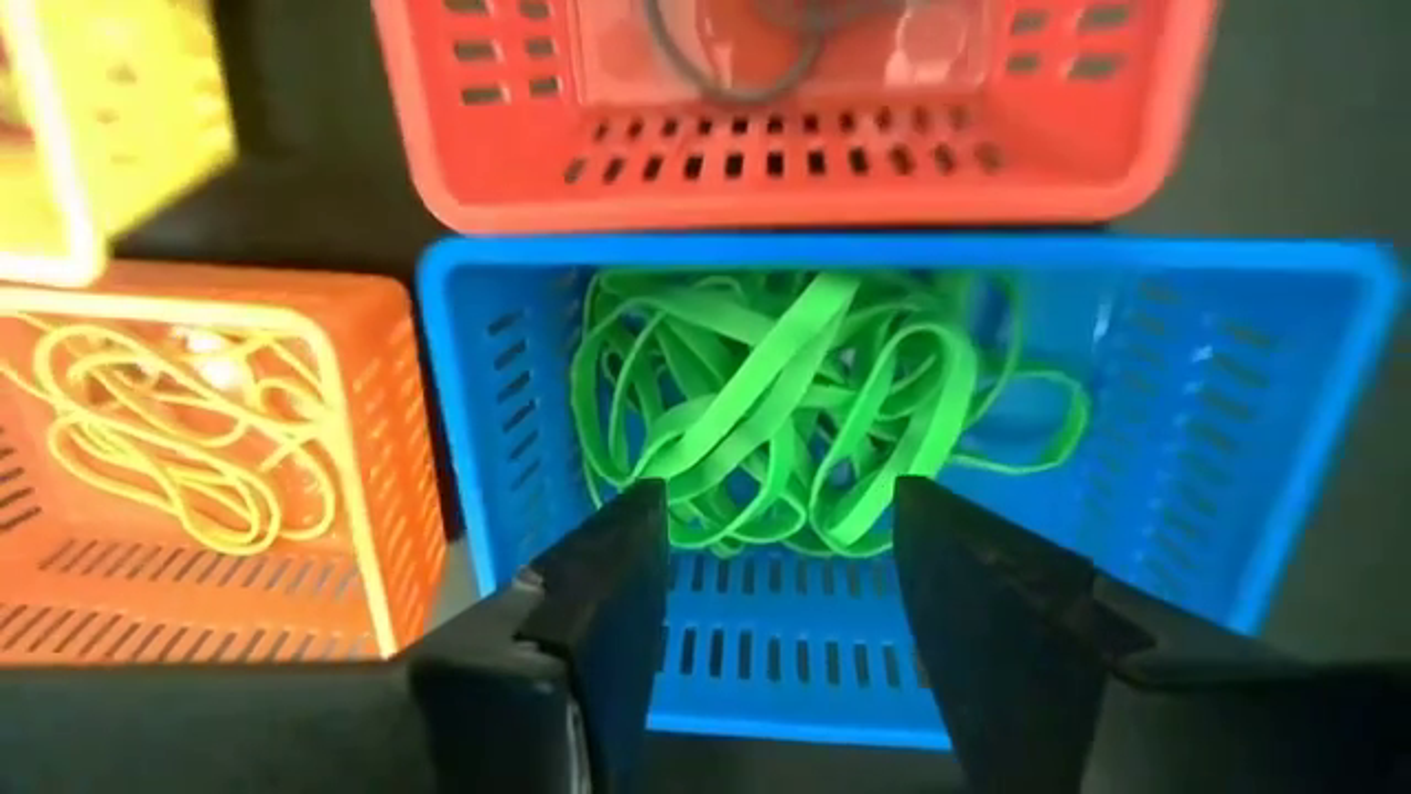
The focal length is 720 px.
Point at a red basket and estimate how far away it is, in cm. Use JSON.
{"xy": [565, 140], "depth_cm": 14.2}
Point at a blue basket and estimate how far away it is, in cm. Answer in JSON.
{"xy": [1222, 334], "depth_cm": 13.5}
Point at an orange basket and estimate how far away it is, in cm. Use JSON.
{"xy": [135, 356], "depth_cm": 18.6}
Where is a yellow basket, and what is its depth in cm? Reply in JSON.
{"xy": [115, 111], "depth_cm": 12.6}
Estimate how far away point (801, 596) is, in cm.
18.8
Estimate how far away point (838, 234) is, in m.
0.112
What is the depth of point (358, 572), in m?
0.214
